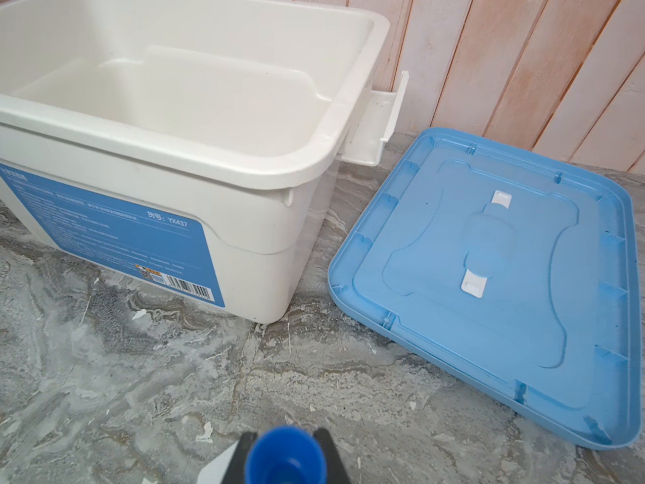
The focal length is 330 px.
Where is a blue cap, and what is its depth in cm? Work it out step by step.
Location: (284, 471)
Edge pixels: (245, 479), (326, 479)
Apparent size = 326 - 245 = 81 px
Physical size ≈ 1.7 cm
Distance from the camera = focal length · physical size / apparent size = 330 · 1.7 / 81 = 6.9 cm
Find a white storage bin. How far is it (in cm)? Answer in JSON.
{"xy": [159, 119], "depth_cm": 42.0}
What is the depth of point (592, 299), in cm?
30.4
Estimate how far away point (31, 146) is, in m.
0.203
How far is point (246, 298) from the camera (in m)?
0.257
